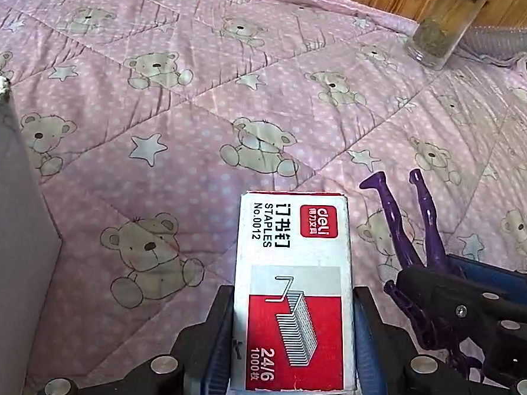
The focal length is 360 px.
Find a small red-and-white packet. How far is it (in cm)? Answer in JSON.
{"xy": [291, 346], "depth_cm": 10.1}
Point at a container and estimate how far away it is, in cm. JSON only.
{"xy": [455, 8], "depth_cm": 41.9}
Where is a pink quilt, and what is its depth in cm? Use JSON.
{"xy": [167, 96], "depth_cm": 28.2}
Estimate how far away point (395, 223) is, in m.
0.178
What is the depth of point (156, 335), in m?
0.176
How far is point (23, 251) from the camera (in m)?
0.131
